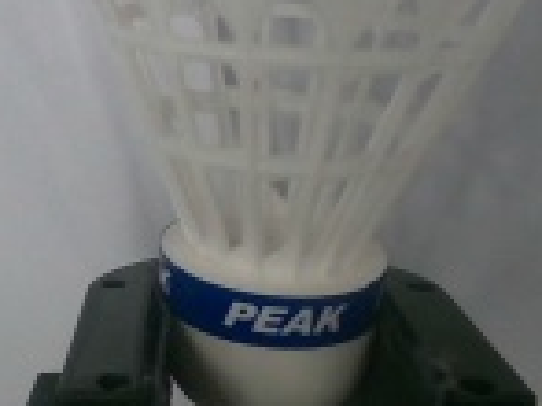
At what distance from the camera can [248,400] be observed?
0.247 ft

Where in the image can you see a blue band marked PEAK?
(278,315)

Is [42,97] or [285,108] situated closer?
[285,108]

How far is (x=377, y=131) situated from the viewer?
6.3cm

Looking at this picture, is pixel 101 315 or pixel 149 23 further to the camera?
pixel 101 315

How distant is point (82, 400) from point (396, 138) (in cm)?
3.4

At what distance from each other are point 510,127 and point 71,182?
6.6cm

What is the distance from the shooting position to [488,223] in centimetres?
12.5

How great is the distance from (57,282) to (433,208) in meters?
0.059

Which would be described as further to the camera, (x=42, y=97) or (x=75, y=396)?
(x=42, y=97)

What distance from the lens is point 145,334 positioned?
78 mm

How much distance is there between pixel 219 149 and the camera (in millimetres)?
64

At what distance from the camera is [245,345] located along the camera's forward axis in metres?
0.071

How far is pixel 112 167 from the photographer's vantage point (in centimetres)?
12.1

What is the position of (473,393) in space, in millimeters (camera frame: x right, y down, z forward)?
(18, 17, 72)

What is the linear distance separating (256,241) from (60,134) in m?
0.062

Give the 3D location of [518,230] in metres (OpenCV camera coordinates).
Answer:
(0.037, 0.004, 0.125)

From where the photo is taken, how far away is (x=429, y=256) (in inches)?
4.93
